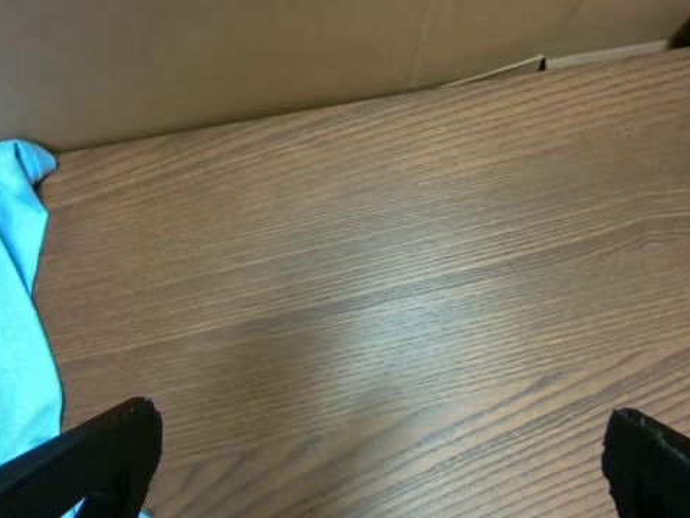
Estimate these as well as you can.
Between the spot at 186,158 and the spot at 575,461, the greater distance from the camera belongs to the spot at 186,158.
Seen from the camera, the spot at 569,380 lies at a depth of 34.5 centimetres.
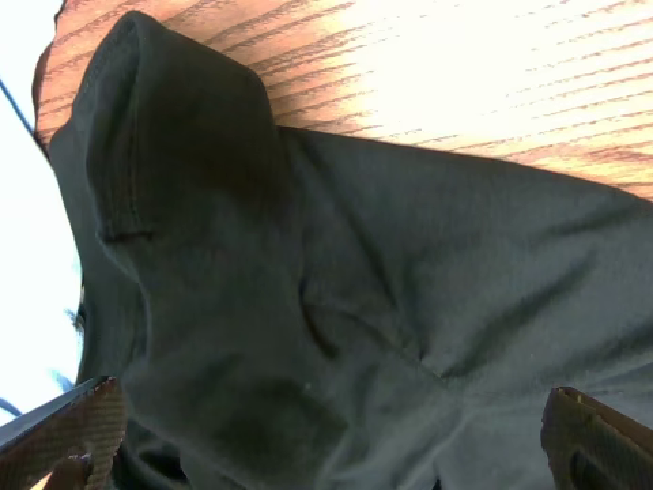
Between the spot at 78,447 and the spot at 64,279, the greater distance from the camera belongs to the spot at 64,279.
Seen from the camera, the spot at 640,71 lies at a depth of 17.8 centimetres.
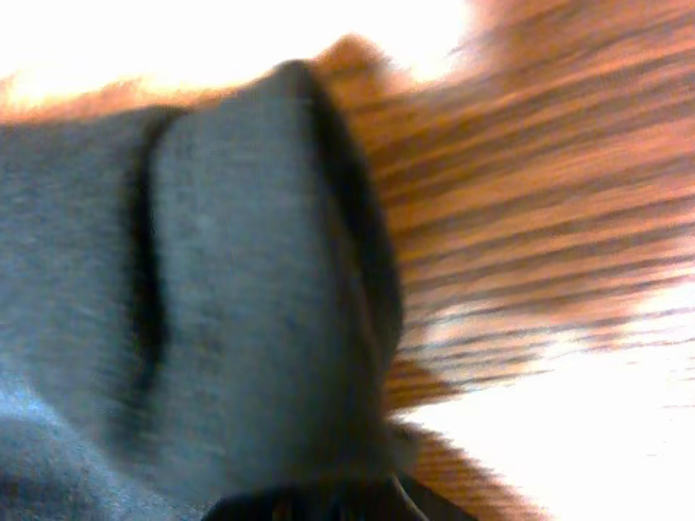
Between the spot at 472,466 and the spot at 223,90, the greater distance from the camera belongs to the spot at 472,466.
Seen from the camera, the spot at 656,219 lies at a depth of 6.4 centimetres.
